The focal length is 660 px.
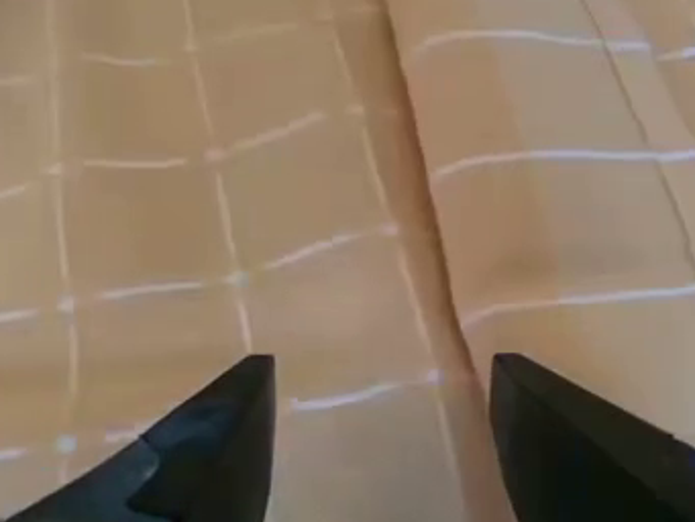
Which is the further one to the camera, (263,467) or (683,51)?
(683,51)

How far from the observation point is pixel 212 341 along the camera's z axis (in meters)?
0.131

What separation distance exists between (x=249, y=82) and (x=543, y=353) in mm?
94

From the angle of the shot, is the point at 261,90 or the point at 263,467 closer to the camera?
the point at 263,467

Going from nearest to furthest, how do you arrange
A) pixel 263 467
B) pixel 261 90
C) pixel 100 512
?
1. pixel 100 512
2. pixel 263 467
3. pixel 261 90

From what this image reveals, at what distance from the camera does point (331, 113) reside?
0.512ft

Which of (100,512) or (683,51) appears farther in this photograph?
(683,51)

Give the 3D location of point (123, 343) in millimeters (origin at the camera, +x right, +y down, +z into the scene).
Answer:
(-45, 17, 132)

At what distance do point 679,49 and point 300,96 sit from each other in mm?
93

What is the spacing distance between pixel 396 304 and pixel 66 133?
0.288ft

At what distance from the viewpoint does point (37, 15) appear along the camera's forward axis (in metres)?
0.170

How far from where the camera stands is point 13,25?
0.553ft

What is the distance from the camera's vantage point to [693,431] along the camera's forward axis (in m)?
0.116

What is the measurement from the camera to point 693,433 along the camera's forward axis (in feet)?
0.379

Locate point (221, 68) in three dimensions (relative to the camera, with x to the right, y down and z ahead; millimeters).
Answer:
(-31, -48, 164)

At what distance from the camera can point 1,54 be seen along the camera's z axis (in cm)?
16.5

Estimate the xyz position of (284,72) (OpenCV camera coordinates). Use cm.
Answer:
(-1.6, -4.6, 16.3)

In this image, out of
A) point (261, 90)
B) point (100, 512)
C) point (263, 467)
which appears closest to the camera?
point (100, 512)

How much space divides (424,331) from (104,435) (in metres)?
0.065

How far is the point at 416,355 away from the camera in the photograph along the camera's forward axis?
0.126 meters

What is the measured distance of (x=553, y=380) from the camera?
0.308 feet
